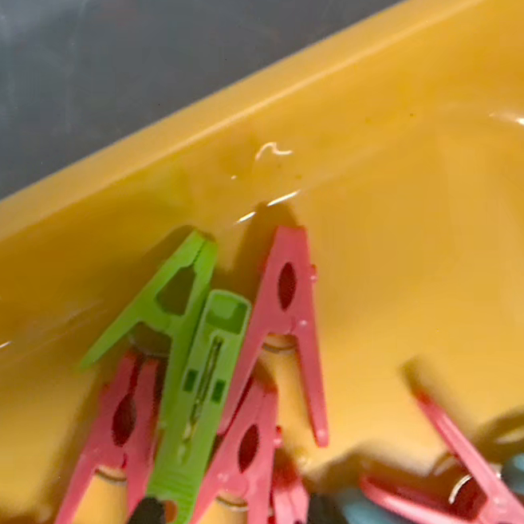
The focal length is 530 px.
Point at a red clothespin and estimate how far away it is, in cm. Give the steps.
Location: (118, 446)
Edge pixels: (80, 453), (146, 479)
Apparent size = √((146 − 80)² + (479 − 453)²) = 71 px
True size ≈ 1.9 cm
Distance from the camera = focal length × true size / apparent size = 530 × 1.9 / 71 = 14.2 cm
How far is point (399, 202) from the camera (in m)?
0.16
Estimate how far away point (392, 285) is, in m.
0.16
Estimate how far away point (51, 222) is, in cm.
9.8
